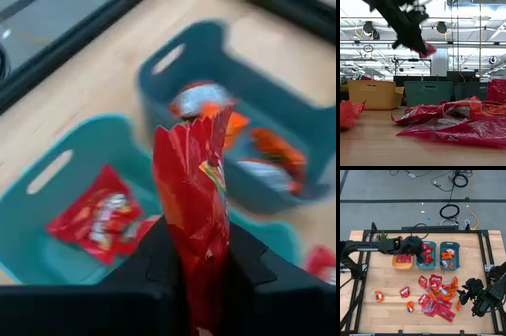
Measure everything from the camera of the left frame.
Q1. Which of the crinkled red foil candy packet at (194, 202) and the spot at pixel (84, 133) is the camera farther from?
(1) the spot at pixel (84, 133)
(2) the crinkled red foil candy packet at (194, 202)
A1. 1

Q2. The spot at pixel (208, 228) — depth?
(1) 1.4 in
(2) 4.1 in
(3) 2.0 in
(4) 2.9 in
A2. 4

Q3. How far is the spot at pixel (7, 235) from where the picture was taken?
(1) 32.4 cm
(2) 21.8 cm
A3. 2

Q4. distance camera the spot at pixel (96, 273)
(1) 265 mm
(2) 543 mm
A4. 1

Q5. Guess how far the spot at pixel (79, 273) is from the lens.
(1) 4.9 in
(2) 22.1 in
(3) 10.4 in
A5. 3

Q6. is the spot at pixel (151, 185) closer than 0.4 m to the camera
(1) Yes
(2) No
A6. 1

